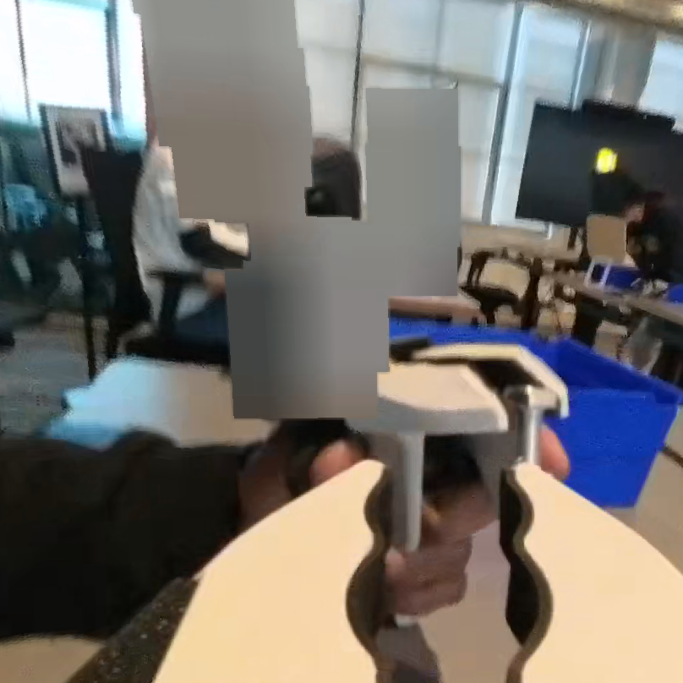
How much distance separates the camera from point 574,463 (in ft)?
1.647

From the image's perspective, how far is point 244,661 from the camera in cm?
7.5

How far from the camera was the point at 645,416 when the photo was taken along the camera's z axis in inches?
19.50

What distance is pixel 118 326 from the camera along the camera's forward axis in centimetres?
269.6

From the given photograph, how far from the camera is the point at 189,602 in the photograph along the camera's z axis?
8.7 cm

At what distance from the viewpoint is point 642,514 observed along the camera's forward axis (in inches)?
20.31

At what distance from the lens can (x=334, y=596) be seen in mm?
85
